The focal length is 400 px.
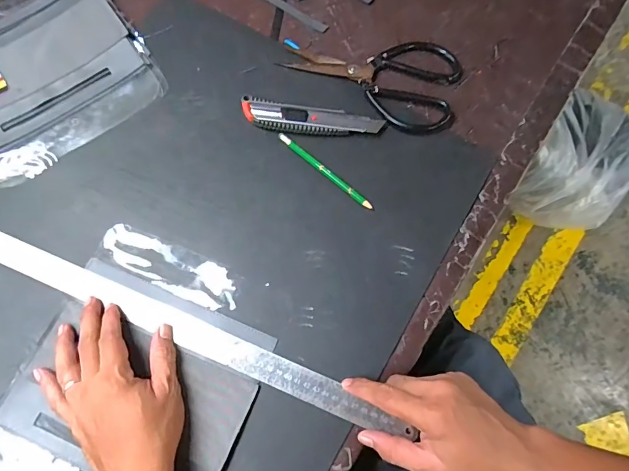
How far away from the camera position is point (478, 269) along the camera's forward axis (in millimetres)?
1235

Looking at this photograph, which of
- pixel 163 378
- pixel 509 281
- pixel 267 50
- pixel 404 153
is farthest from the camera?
pixel 509 281

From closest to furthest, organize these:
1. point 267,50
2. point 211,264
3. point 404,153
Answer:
1. point 211,264
2. point 404,153
3. point 267,50

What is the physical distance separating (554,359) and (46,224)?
1266mm

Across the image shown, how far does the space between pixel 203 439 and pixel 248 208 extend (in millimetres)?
235

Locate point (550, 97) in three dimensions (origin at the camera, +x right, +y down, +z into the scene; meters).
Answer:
(0.296, -0.172, 0.503)

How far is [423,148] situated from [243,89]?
0.228 m

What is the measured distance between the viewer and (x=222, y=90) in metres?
0.493

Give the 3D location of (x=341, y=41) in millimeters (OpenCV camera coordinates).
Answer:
(36, -255, 529)

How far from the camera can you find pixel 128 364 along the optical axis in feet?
1.199

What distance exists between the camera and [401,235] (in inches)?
17.40

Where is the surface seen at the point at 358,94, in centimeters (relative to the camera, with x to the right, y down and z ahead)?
(5.3, -17.1, 48.7)

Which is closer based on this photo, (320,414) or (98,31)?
(320,414)

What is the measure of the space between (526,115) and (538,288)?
2.941 feet

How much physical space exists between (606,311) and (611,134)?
1.731 ft

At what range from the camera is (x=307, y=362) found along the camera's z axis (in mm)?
399

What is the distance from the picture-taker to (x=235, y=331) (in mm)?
406

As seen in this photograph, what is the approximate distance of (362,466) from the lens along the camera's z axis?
1.453 feet

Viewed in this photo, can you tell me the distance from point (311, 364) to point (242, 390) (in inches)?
2.77

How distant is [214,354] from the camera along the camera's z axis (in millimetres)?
396

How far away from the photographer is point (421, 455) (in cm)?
34.9

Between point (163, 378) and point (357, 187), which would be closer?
point (163, 378)

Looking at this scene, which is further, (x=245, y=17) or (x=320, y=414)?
(x=245, y=17)
